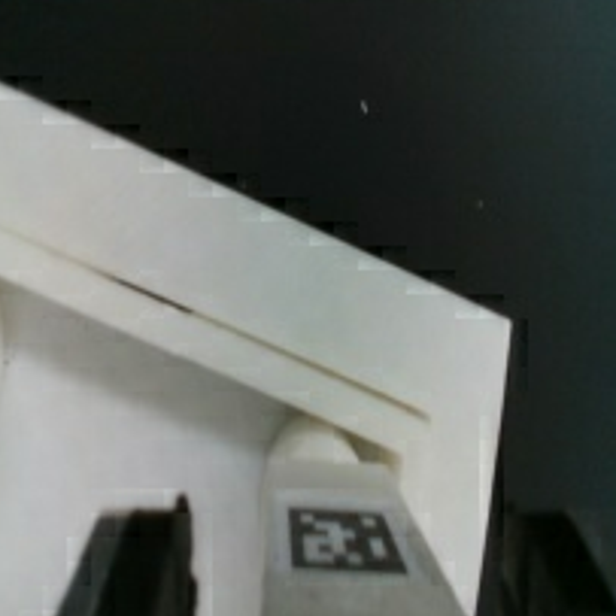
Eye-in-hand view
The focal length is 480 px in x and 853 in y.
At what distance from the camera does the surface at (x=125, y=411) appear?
15.4cm.
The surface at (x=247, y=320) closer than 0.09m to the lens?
No.
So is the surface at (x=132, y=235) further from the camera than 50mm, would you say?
Yes.
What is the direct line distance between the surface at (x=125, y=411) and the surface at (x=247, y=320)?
5.1cm.
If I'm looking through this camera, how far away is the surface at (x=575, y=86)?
16.7cm.
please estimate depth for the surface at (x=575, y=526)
7.9cm.
